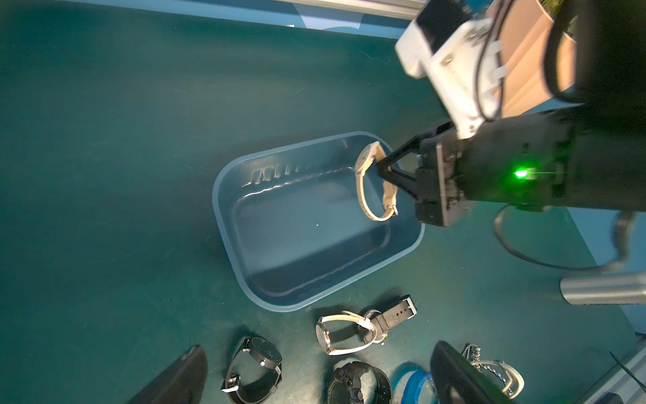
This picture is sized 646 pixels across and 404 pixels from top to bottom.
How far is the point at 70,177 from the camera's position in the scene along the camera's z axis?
0.796 feet

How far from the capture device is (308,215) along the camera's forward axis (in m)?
0.31

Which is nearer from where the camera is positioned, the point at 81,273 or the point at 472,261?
the point at 81,273

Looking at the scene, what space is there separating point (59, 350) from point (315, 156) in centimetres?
31.2

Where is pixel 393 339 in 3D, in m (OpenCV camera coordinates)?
(0.099, 0.158, 0.302)

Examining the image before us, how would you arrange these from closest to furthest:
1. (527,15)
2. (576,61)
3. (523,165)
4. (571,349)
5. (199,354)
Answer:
(199,354)
(576,61)
(523,165)
(527,15)
(571,349)

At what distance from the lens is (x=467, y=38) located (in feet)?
0.46

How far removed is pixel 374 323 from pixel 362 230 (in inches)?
4.53

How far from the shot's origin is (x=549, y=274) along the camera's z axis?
423 mm

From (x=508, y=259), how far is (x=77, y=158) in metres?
0.64

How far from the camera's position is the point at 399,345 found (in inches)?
11.88

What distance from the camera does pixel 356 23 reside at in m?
0.44

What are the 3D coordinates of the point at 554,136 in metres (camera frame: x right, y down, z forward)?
(0.132, -0.040, 0.126)

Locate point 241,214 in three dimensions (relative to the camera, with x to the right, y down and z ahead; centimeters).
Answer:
(-9.8, 0.1, 28.0)

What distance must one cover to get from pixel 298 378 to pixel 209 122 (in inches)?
12.61

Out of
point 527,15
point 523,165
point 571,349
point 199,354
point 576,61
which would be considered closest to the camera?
point 199,354

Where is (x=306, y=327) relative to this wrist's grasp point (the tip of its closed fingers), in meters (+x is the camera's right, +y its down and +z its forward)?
(-0.016, 0.079, 0.178)

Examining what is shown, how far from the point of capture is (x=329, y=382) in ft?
0.84

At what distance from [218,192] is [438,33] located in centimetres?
20.9

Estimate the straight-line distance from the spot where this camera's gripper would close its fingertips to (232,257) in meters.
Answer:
0.14

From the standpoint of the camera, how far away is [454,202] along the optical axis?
16.8 centimetres

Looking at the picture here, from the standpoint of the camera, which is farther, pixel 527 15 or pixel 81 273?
pixel 527 15

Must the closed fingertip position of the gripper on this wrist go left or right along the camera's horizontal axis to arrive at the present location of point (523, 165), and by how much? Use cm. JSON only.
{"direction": "right", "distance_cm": 12.3}

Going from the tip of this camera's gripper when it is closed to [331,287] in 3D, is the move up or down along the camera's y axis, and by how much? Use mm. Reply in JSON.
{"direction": "down", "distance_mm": 22}

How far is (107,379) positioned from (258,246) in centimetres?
17.7

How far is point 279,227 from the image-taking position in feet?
0.96

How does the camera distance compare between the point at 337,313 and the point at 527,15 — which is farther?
the point at 527,15
